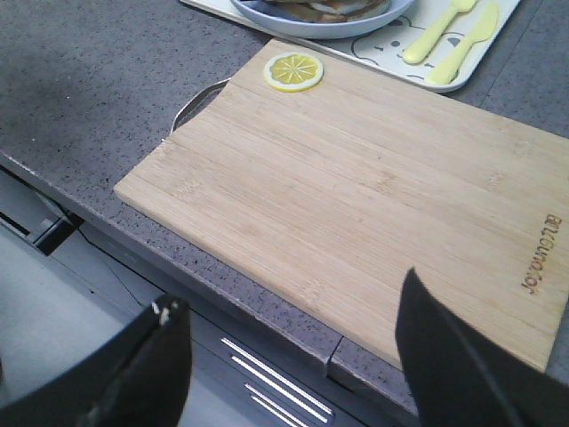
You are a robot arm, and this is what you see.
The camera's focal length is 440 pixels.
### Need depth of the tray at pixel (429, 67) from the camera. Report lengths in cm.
44.6

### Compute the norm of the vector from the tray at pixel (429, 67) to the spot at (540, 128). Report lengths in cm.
12.0

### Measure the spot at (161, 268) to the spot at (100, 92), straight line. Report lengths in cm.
20.8

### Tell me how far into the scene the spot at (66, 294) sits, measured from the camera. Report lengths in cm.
120.8

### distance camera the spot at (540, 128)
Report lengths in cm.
39.6

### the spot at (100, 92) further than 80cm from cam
No.

